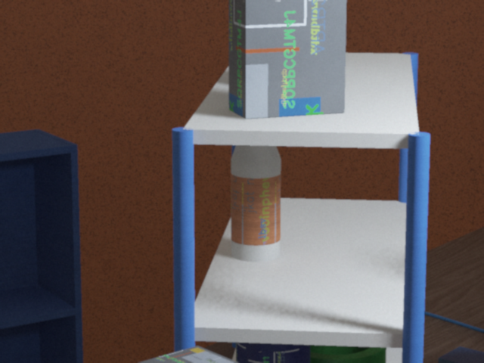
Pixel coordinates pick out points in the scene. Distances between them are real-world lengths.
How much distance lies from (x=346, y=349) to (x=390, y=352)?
8.8 centimetres

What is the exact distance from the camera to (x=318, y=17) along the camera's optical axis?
1.089 m

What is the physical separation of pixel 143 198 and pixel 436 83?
857 mm

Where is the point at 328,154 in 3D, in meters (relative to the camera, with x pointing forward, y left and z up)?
(3.713, -0.227, 0.070)

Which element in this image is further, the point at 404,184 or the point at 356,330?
the point at 404,184

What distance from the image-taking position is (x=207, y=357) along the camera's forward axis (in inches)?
40.12

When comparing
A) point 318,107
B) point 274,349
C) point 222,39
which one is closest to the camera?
point 318,107

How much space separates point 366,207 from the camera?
1.446 meters

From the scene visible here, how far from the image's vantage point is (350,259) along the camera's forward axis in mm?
1265

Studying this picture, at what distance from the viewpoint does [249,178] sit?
1239 millimetres

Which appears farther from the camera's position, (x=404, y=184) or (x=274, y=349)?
(x=404, y=184)

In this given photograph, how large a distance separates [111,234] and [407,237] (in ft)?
9.509

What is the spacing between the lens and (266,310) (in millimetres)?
1125

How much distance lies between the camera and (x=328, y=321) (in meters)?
1.100

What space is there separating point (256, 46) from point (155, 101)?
2723 millimetres

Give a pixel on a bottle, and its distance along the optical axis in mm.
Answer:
(255, 203), 1244 mm

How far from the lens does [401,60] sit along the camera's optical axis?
1.393m

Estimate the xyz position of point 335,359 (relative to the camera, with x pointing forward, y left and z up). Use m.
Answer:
(1.318, -0.087, -0.165)
